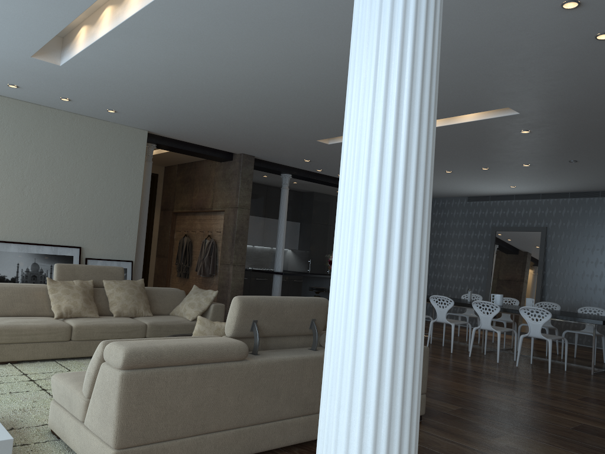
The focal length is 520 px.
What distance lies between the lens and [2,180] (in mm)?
6754

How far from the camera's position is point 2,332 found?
4.80 metres

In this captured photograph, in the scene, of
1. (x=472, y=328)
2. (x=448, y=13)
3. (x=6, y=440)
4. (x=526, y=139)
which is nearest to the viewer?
(x=6, y=440)

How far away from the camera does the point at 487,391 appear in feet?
17.8

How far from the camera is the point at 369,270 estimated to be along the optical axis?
2.87ft

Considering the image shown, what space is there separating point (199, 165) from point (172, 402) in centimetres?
801

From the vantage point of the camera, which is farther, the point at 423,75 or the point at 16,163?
the point at 16,163

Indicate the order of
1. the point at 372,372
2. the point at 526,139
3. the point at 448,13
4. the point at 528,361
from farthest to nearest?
1. the point at 528,361
2. the point at 526,139
3. the point at 448,13
4. the point at 372,372

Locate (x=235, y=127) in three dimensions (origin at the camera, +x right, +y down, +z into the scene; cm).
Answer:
(-95, -141, 742)

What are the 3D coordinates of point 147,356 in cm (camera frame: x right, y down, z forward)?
(-77, 65, 261)

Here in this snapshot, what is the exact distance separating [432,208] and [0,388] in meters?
10.6

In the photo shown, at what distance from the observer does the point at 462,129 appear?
21.7ft

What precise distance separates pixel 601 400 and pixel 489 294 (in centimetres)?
608

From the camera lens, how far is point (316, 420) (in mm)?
3377

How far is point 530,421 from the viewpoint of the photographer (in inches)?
173

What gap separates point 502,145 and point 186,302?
4.72 m

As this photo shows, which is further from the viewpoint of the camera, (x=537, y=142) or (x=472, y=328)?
(x=472, y=328)

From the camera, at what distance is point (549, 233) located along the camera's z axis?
10.8 meters

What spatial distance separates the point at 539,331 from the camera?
693cm

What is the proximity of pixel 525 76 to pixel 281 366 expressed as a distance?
342 cm

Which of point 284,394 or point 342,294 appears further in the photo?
point 284,394

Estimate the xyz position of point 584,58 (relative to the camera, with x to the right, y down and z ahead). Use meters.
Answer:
(2.28, -1.36, 4.23)

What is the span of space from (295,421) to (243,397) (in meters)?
0.46
